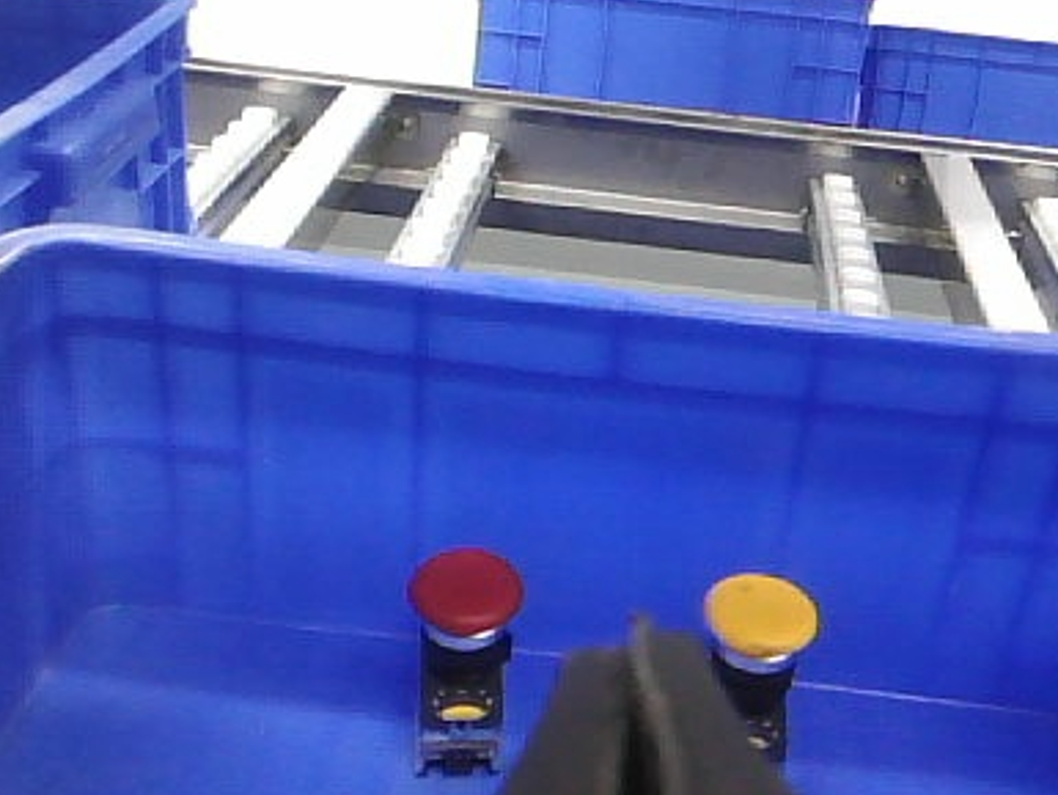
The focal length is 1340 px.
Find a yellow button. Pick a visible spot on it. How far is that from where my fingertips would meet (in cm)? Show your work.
Where the fingertips would meet: pixel (634, 742), depth ≈ 11.7 cm
Yellow button: pixel (759, 612), depth ≈ 43.7 cm
Forward = object depth − fingertip depth = 43.7 − 11.7 = 32.0 cm
Right of the fingertips ≈ 4.3 cm
Down from the fingertips ≈ 4.5 cm
Distance = √(forward² + right² + down²) = √(32.0² + 4.3² + 4.5²) = 32.6 cm
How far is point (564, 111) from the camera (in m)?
1.027
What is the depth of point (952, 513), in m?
0.473
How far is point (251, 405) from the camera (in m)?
0.474
